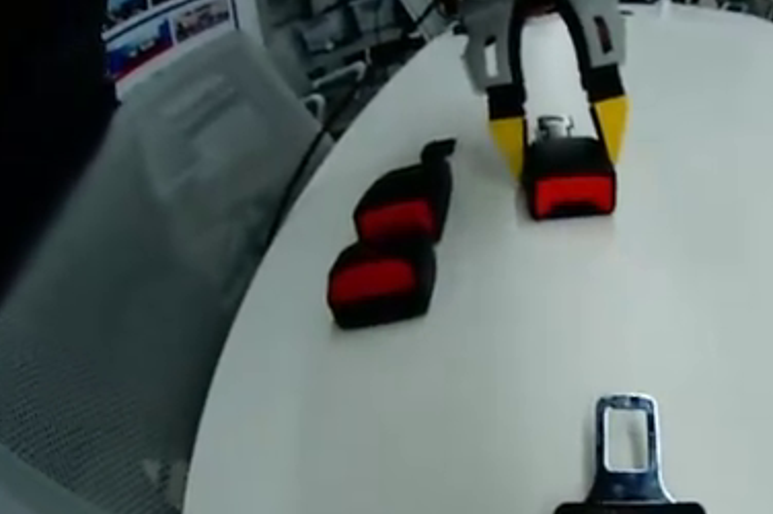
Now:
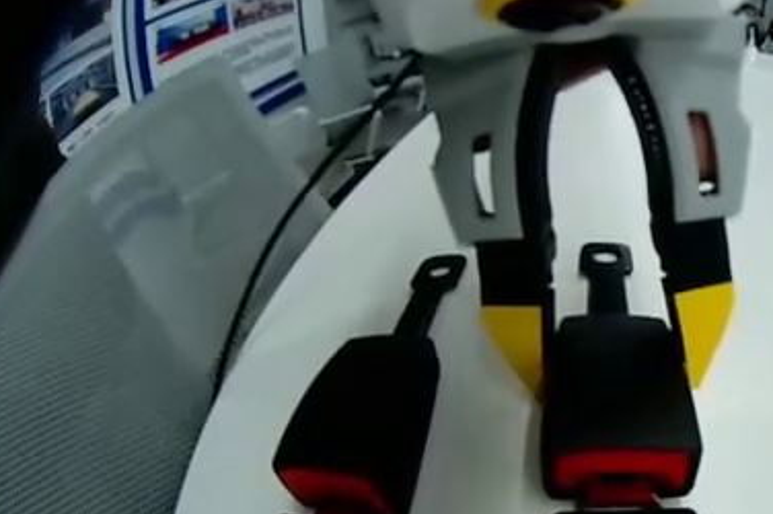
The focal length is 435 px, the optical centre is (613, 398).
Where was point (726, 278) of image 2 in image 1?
[622, 94]
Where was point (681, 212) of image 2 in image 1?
[594, 62]
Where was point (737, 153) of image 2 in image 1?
[619, 32]
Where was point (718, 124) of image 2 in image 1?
[609, 21]
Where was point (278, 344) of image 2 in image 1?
[322, 202]
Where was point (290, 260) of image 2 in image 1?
[312, 168]
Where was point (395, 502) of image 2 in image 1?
[438, 221]
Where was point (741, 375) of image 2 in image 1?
[647, 166]
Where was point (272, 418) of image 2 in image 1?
[327, 233]
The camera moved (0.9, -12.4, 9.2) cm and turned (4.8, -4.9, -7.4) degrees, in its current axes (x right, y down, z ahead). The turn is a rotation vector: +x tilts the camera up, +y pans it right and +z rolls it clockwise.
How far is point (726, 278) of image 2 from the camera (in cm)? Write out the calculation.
Same point in image 1: (622, 94)
Lens distortion: too large to triangulate
Estimated depth ≈ 13.8 cm
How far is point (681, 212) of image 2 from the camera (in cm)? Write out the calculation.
Same point in image 1: (594, 62)
Lens distortion: too large to triangulate
Estimated depth ≈ 12.5 cm
